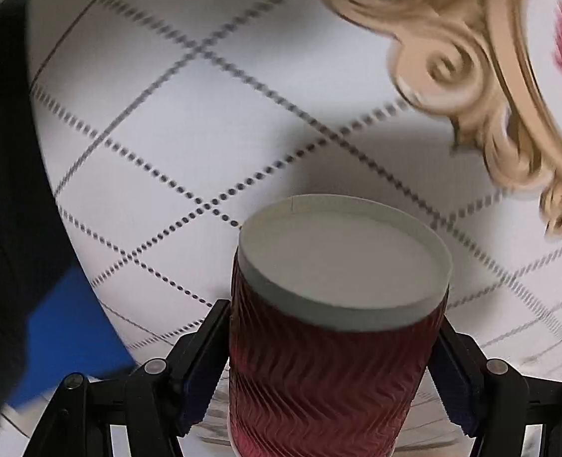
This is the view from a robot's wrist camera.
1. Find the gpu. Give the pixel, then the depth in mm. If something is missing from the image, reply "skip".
skip
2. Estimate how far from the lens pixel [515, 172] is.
The depth is 94 millimetres.
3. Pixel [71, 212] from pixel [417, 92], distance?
They're about 168 millimetres apart.
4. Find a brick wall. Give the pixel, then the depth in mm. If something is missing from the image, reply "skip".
skip
